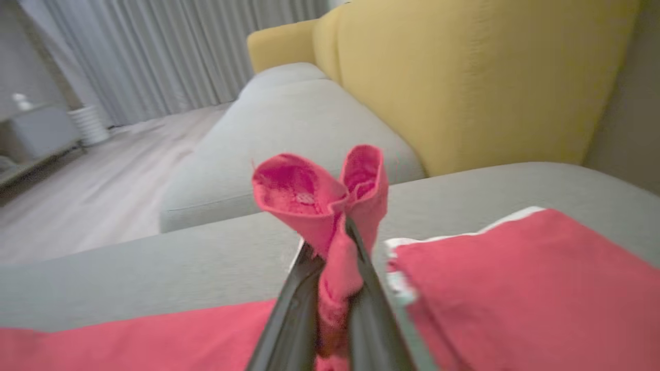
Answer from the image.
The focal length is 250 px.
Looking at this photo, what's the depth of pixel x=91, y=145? 101.5 inches
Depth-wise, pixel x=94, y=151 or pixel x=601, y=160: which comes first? pixel x=601, y=160
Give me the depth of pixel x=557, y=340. 4.6 inches
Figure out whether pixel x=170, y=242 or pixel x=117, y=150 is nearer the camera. pixel x=170, y=242
